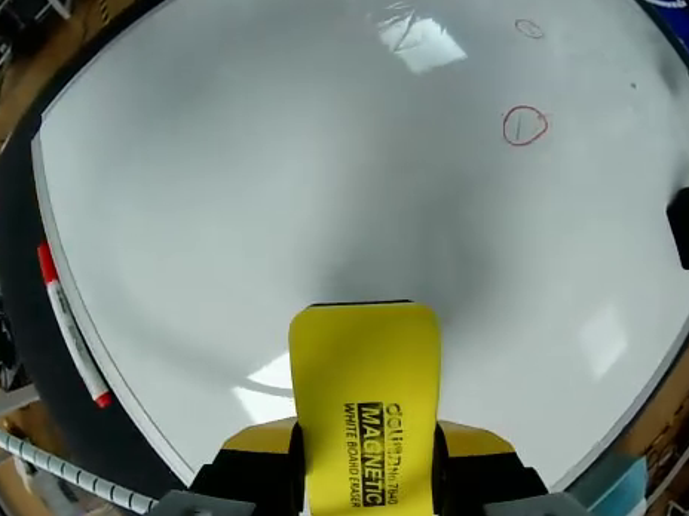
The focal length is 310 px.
Tell me how far into the scene the yellow eraser at <364, 423> sits, measured from the camera. -> Maybe 8 cm.
Are the camera and the surface at <273, 237> more than 10 cm apart? Write 1 for yes and 0 for no. -> 1
How far into the scene is the surface at <253, 233>, counting from the camera? -> Estimated at 18 cm.
Could you estimate how far the surface at <400, 45> is from the camera? -> Its depth is about 19 cm.
Looking at this photo, what's the depth of the surface at <312, 104>? -> Maybe 18 cm.
Range to the surface at <331, 154>? -> Roughly 18 cm.
Depth estimate for the surface at <432, 51>, please. -> That's 19 cm.
Camera-to-surface at <404, 224> range? -> Estimated at 18 cm.
